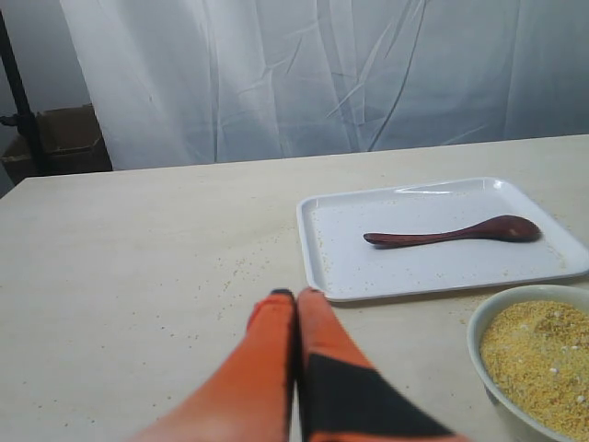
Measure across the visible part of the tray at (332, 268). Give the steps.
Real size: about 27.6 cm
Edge pixels: (302, 250), (561, 225)
Size in pixels = sqrt((561 - 302)^2 + (250 - 225)^2) = 260 px
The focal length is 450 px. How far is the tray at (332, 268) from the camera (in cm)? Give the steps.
Depth = focal length * real size / size in pixels = 450 * 27.6 / 260 = 47.8 cm
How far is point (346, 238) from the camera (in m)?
0.514
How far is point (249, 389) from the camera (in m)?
0.072
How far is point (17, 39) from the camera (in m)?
0.840
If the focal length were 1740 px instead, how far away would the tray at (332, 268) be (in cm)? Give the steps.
Depth = focal length * real size / size in pixels = 1740 * 27.6 / 260 = 184.7 cm
